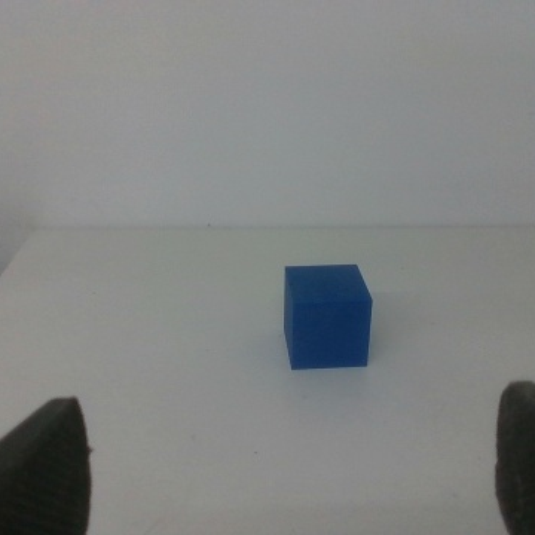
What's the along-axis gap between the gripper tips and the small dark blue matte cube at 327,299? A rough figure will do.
about 28 centimetres
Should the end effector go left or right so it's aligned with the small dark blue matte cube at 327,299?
right
